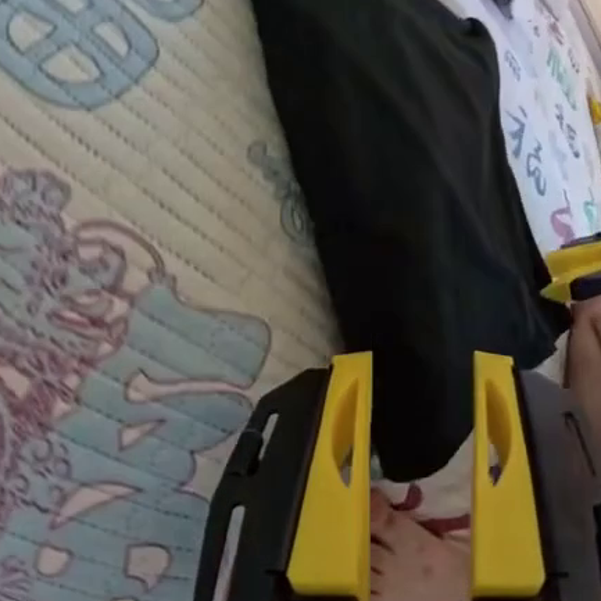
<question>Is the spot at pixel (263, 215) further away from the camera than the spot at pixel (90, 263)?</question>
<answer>yes</answer>
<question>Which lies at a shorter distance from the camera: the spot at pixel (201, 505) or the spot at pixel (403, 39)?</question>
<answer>the spot at pixel (201, 505)</answer>
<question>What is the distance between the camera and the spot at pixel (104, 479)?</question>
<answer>12.2 cm</answer>
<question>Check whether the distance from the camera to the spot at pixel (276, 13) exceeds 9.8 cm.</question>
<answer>yes</answer>
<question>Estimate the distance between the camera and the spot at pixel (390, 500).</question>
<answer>21.6 cm</answer>
